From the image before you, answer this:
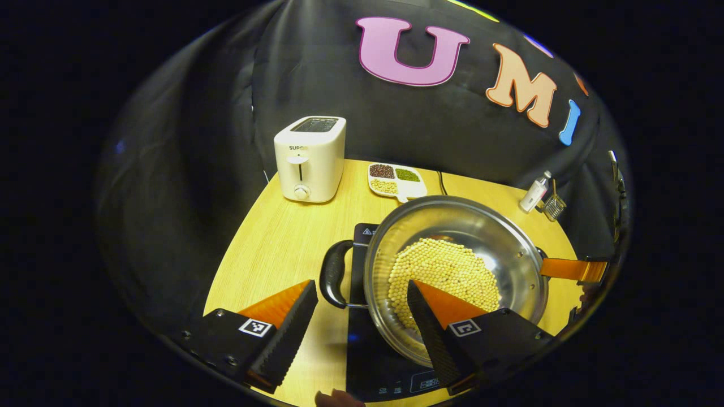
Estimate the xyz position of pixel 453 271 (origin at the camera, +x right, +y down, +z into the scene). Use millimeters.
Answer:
(135, 108, 227)

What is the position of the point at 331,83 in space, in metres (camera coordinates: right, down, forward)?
(-0.084, -0.377, 0.373)

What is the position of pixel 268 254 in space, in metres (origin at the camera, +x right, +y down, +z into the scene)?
(-0.162, 0.093, 0.275)

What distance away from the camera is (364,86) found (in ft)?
1.24

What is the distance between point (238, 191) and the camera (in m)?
0.51

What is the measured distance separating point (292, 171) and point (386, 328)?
0.31 metres

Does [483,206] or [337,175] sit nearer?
[483,206]

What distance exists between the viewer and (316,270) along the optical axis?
269 millimetres

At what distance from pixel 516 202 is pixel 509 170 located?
5.92 inches

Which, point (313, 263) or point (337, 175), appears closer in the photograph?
point (313, 263)

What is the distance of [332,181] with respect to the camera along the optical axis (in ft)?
1.19

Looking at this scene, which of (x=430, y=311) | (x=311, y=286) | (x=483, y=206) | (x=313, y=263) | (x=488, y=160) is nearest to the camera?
(x=430, y=311)

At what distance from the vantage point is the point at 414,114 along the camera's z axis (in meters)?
0.43

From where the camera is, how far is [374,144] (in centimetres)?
52.3

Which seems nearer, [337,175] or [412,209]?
[412,209]

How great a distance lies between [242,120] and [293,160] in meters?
0.32

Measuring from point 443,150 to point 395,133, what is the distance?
17.2 centimetres

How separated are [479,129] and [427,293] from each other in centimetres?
57.6

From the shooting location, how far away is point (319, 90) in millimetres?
390

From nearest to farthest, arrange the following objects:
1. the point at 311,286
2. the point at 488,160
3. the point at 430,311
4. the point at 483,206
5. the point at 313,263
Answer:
the point at 430,311 → the point at 311,286 → the point at 483,206 → the point at 313,263 → the point at 488,160

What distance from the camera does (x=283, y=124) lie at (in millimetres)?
453

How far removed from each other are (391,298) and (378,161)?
0.48m

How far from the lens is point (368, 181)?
1.480 ft
